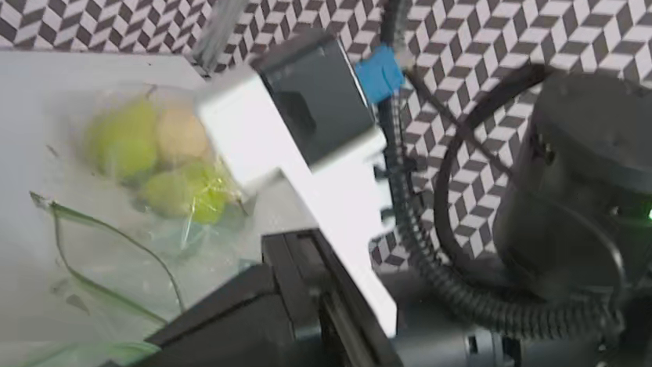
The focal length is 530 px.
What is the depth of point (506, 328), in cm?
18.6
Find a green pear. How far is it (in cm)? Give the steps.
Position in the image: (123, 132)
Endpoints: (90, 159), (156, 129)
Size in pixels = √((156 − 90)² + (159 − 129)²) = 72 px
True size ≈ 8.5 cm
Distance = focal length × true size / size in pixels = 530 × 8.5 / 72 = 62.6 cm
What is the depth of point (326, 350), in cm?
17.4
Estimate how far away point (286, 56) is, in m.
0.148
